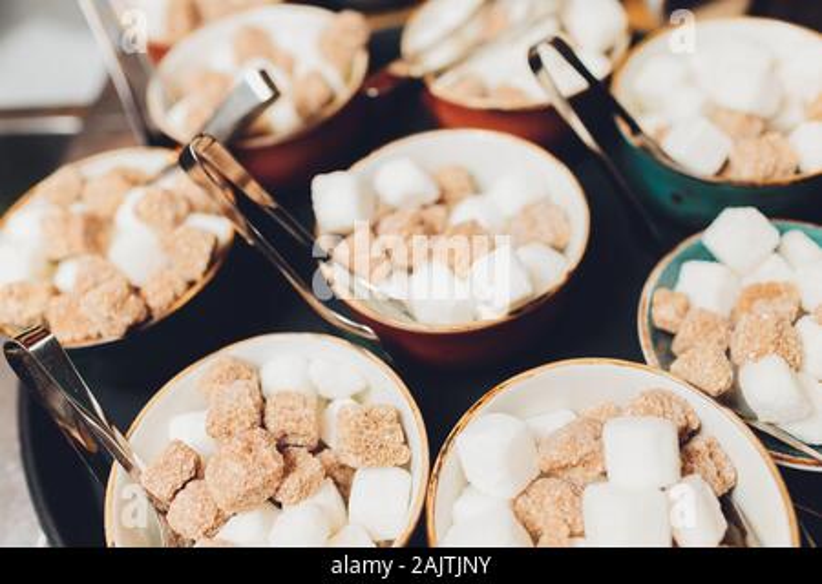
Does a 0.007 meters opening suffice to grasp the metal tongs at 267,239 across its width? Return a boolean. false
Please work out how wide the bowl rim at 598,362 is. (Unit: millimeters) 95 millimeters
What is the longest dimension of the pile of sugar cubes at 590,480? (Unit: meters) 0.080 meters
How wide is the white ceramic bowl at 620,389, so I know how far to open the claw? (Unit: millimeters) 94 millimeters
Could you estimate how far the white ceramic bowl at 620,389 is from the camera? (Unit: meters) 0.354 meters
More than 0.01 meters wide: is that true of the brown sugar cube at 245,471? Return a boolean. true
